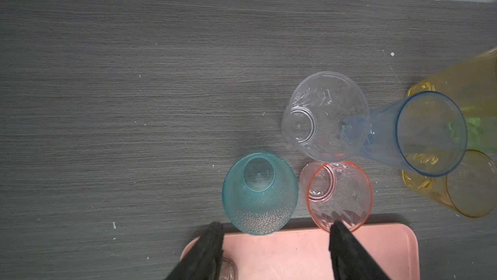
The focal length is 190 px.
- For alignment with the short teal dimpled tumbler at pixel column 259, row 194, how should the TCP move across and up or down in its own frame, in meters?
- You'd move 0.014 m to the left and 0.061 m down.
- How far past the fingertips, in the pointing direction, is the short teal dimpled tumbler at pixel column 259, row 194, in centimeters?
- Something like 8.5 cm.
